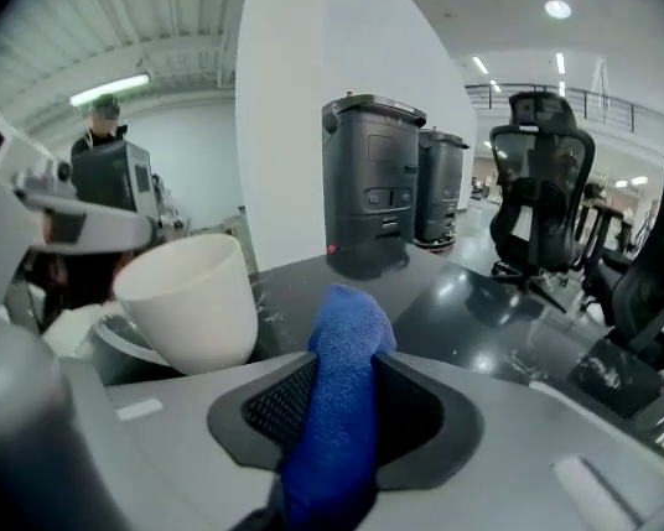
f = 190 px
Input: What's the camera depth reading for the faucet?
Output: no faucet in view
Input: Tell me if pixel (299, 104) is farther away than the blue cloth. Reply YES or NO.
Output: YES
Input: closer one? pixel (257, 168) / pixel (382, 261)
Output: pixel (382, 261)
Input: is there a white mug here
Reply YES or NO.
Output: YES
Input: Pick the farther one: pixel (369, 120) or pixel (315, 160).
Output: pixel (369, 120)
